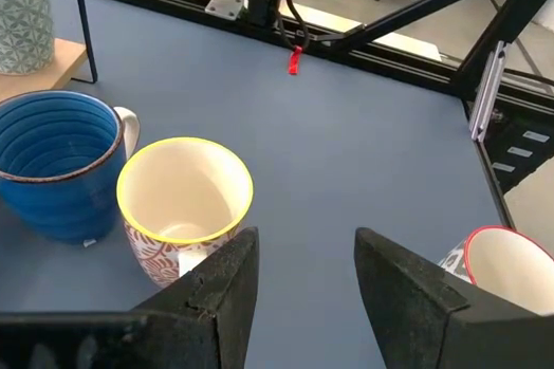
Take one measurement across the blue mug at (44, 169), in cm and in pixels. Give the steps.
Real span: about 9.7 cm
Opposite edges: (29, 224), (66, 91)
Span in pixels = sqrt((66 - 29)^2 + (224 - 91)^2) = 138 px
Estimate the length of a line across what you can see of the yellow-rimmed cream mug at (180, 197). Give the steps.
Real span: about 8.7 cm
Opposite edges: (129, 237), (236, 155)
Span in pixels = sqrt((236 - 129)^2 + (237 - 155)^2) = 135 px
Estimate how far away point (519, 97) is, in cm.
60.6
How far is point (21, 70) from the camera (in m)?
0.320
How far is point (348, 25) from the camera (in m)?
0.625
